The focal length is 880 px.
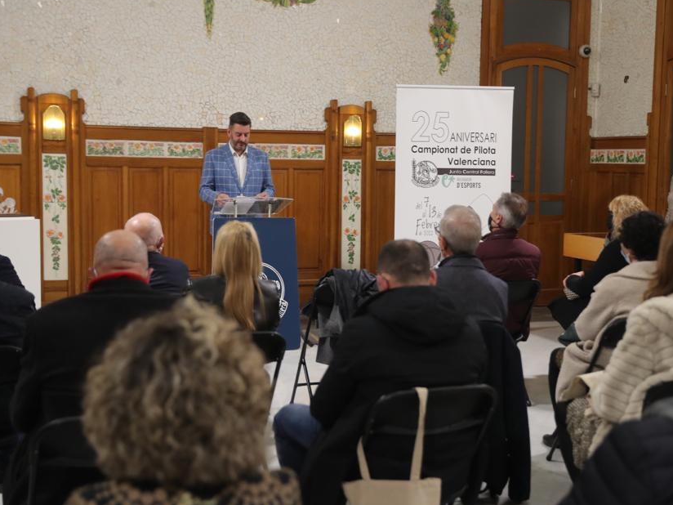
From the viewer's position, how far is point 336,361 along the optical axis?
2.56 meters

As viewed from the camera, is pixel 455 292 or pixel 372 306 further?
pixel 455 292

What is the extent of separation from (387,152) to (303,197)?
0.92 meters

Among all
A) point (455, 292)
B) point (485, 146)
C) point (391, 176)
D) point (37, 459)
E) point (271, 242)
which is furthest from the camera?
point (391, 176)

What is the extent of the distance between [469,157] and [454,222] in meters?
3.65

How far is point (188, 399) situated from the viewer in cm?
131

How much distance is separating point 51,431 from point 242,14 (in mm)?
6026

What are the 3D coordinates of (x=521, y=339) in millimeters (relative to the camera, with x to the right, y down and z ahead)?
(1036, 487, 4898)

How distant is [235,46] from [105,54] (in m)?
1.11

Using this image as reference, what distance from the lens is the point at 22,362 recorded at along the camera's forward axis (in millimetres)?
2466

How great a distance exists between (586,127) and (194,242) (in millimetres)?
4020

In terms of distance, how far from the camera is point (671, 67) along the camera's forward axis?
7859mm

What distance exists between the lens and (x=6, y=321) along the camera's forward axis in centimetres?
318

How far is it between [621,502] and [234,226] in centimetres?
267

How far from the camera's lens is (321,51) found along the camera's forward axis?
26.3 feet

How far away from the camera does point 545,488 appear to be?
12.5 ft

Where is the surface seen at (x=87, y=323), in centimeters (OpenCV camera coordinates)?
(-67, 19, 238)

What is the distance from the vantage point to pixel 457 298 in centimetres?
314

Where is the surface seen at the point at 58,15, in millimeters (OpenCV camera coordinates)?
(-2288, -1953, 7335)

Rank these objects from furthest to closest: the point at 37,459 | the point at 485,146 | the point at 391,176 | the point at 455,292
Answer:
the point at 391,176
the point at 485,146
the point at 455,292
the point at 37,459

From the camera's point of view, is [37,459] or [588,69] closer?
[37,459]

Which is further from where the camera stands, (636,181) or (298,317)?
(636,181)

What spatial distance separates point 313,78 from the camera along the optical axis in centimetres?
804
